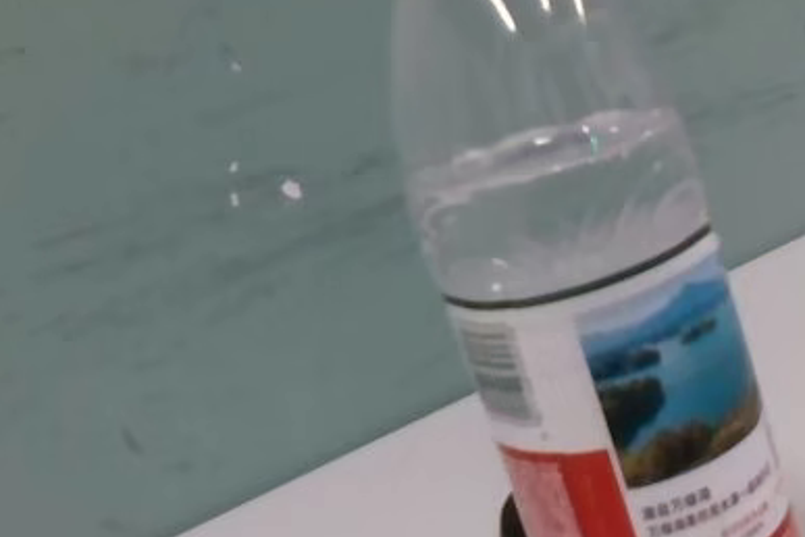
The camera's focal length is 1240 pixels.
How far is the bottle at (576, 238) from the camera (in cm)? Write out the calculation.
True span ≈ 6.0 cm
Edge pixels: (435, 280), (704, 201)
Span in the image = √((704 - 435)² + (280 - 201)²) = 280 px
Depth = focal length · true span / span in the image = 1240 · 6.0 / 280 = 26.6 cm
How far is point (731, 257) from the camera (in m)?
0.656
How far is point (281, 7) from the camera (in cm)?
54.1
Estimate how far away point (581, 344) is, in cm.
26.1
